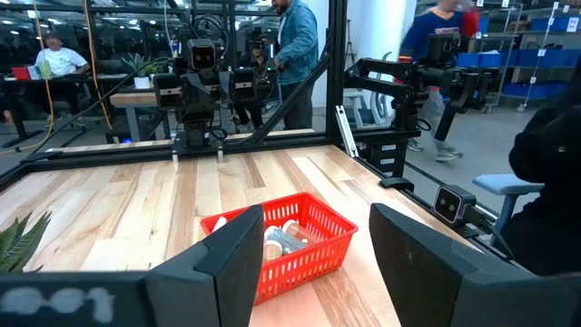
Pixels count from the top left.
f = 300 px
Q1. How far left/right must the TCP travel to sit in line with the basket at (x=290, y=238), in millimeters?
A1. From here, 14 mm to the left.

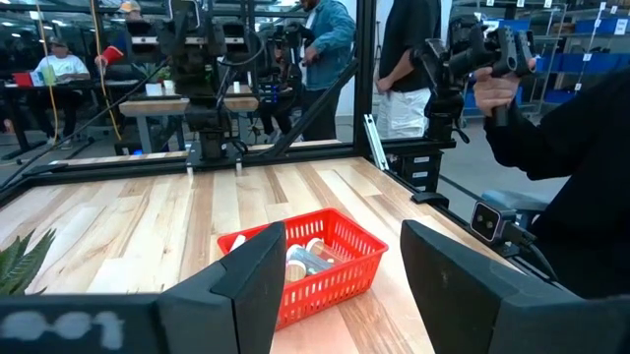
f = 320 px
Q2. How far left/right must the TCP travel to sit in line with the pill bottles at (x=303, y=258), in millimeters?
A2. From here, 26 mm to the left.

